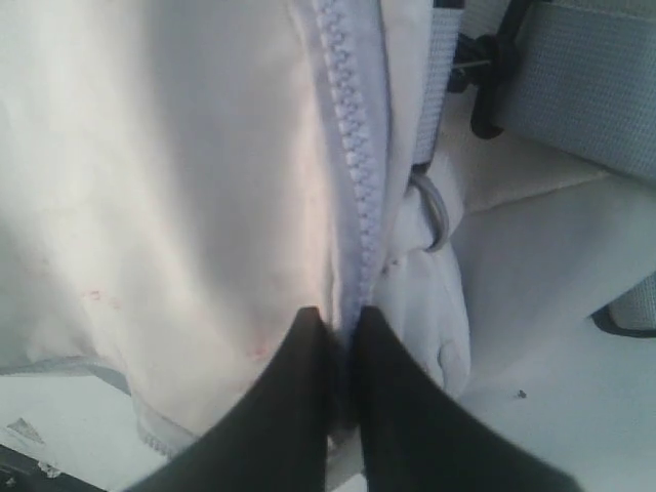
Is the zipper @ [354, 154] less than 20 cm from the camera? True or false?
true
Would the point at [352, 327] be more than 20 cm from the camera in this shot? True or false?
false
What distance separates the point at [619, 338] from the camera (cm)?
About 19 cm.
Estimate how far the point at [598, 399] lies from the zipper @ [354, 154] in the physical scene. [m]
Roughly 0.17 m.
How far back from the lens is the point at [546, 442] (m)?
Estimated at 0.22 m.
